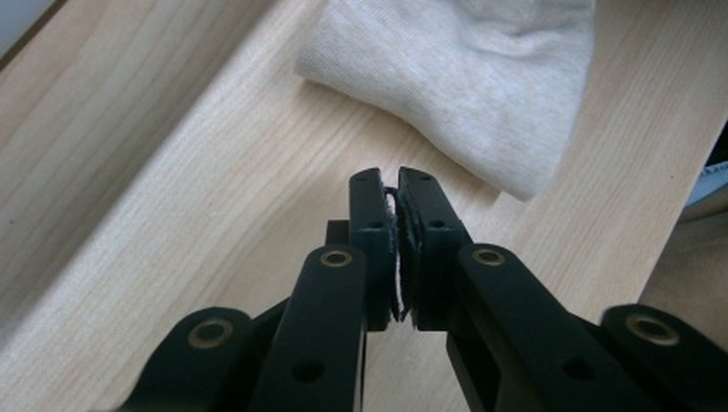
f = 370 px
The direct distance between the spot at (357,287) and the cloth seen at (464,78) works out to 71 mm.
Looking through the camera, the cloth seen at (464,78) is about 104 mm away.
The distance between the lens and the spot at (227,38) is 117 mm.
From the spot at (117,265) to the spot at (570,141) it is 163 mm.
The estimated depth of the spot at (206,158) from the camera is 114 mm.
